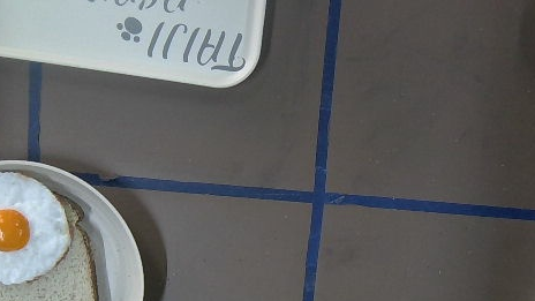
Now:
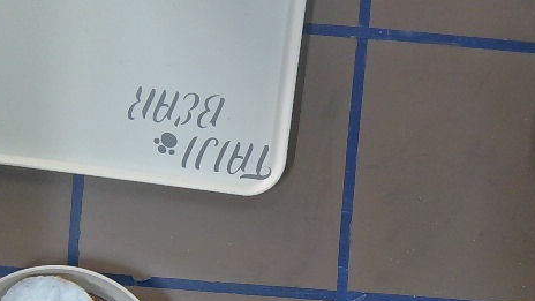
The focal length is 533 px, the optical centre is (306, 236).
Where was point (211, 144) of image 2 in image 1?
[180, 31]
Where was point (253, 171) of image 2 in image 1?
[225, 62]
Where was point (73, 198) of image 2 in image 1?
[30, 90]
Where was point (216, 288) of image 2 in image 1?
[187, 189]
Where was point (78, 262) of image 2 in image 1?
[40, 158]
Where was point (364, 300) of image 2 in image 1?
[343, 202]
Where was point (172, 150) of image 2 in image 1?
[137, 37]
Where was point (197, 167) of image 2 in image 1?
[165, 57]
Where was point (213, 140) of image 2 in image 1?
[182, 26]
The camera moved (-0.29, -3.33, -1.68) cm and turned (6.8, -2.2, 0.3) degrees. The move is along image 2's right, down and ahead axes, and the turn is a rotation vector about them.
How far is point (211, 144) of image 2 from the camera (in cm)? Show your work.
In image 1: (180, 31)
Lens distortion: small
With the camera's turn undone = (180, 31) rotated by (-6.8, 2.2, -0.3) degrees = (205, 103)
Shift in y = 103 - 144 = -41 px
Pixels from centre = 103 - 236 = -133 px
Depth = (focal length * move down - pixels from centre * move ahead) / shift = (533 * (-3.33) - (-133) * (-1.68)) / (-41) = (-1774.89 - 223.44) / (-41) = -1998.33 / (-41) = 48.7 cm
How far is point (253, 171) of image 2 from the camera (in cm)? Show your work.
In image 1: (225, 62)
Lens distortion: small
With the camera's turn undone = (225, 62) rotated by (-6.8, 2.2, -0.3) degrees = (247, 131)
Shift in y = 131 - 171 = -40 px
Pixels from centre = 131 - 236 = -105 px
Depth = (focal length * move down - pixels from centre * move ahead) / shift = (533 * (-3.33) - (-105) * (-1.68)) / (-40) = (-1774.89 - 176.4) / (-40) = -1951.29 / (-40) = 48.8 cm
